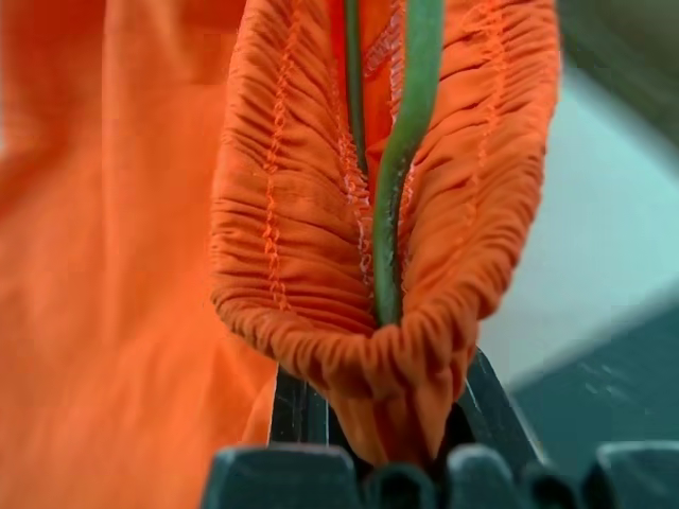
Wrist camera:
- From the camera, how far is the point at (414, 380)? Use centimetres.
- 6.0 centimeters
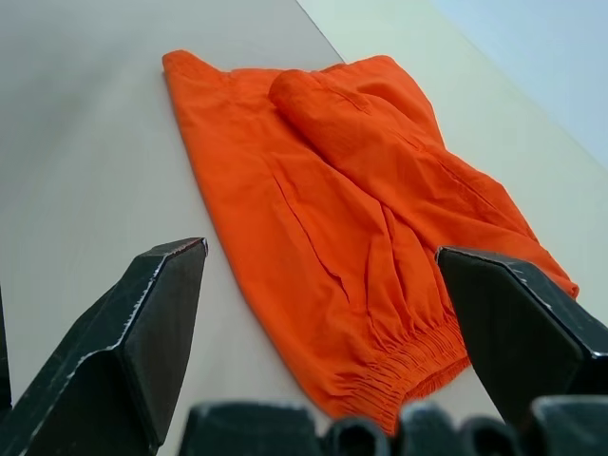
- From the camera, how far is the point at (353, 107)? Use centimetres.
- 30.5 centimeters
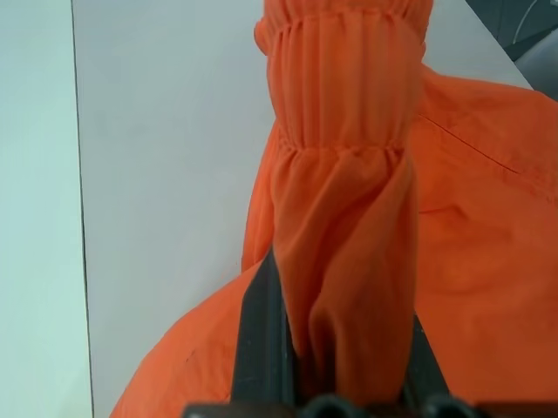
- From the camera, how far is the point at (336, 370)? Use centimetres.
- 6.3 centimeters
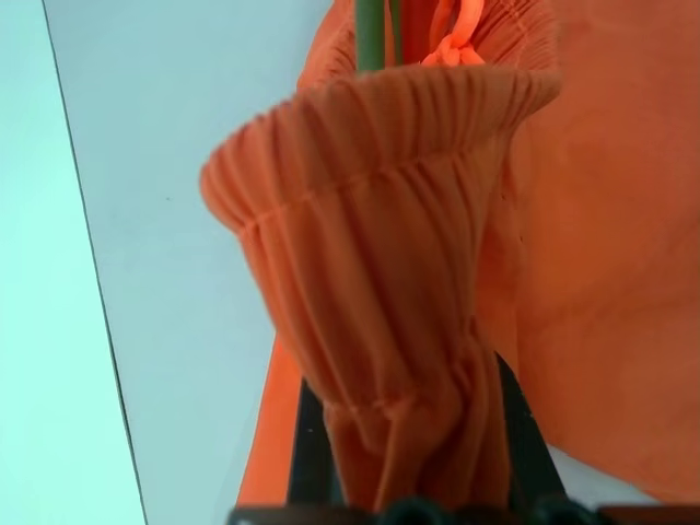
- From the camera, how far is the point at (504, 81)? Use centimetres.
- 7.7 centimeters
